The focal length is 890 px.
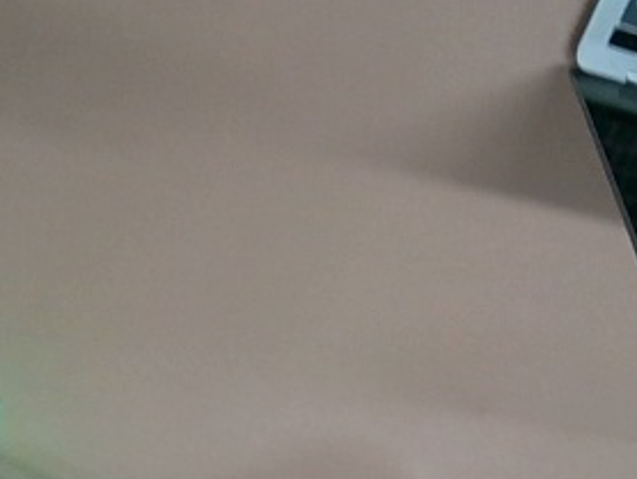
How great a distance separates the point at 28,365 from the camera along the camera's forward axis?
1.942ft

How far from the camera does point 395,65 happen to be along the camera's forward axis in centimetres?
48.1

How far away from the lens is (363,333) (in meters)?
0.584

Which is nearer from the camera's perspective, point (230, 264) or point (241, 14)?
point (241, 14)

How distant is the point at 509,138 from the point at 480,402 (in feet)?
0.675

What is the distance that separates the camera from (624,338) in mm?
592

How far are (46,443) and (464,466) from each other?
30.7cm

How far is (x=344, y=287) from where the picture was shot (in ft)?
1.842

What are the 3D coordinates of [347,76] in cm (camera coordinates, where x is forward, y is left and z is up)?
(48.4, -1.6, 8.7)

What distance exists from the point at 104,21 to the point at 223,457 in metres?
0.329

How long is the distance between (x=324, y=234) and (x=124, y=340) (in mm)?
153

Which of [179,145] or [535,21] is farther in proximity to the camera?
[179,145]

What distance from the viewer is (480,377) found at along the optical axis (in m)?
0.608

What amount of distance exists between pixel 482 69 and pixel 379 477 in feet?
1.076

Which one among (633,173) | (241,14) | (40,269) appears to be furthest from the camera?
(40,269)

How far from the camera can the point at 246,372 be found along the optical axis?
23.59 inches

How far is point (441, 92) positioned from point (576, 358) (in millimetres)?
224

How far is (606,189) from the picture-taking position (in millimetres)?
528

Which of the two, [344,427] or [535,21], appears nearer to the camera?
[535,21]

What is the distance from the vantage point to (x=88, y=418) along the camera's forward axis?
62.1cm

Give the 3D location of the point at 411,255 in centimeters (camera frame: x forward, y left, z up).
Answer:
(54.9, -5.8, -1.1)

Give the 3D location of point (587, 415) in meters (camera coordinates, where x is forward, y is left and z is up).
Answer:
(0.633, -0.196, -0.128)

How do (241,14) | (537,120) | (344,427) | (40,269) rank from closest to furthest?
(241,14), (537,120), (40,269), (344,427)
